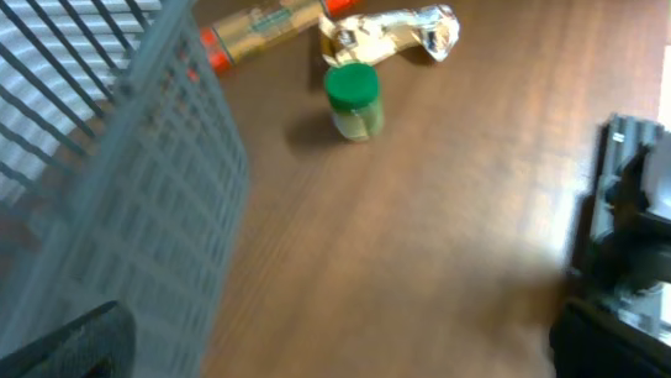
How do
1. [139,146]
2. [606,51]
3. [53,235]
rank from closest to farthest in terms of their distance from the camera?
1. [53,235]
2. [139,146]
3. [606,51]

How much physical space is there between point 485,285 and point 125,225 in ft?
1.14

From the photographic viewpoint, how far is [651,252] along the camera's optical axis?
0.28m

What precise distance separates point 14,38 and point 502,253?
1.888ft

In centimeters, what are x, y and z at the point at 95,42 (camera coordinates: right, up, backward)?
(-25.2, 15.4, -43.1)

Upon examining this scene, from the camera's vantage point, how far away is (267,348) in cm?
43.4

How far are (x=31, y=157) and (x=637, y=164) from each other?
62.4 cm

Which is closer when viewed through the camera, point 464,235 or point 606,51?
point 464,235

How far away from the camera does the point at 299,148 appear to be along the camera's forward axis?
55.8 cm

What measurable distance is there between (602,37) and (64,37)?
70.4 cm

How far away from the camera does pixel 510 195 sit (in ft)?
1.55

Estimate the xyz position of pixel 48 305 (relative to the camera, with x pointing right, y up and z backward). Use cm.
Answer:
(-15.0, -6.1, -21.8)

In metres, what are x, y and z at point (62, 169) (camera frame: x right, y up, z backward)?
(-0.348, 0.025, -0.528)

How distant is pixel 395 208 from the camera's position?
491 mm

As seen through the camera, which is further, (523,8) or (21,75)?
(523,8)

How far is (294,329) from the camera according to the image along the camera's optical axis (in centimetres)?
44.0

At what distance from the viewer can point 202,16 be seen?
74.6 cm

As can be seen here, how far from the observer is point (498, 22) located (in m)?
0.62

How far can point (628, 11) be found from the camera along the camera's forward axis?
588mm

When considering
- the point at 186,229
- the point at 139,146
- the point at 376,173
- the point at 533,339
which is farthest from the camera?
the point at 376,173

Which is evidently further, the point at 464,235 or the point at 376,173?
the point at 376,173

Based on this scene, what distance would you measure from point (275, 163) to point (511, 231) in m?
0.31

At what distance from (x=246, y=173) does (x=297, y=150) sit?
7.9 cm
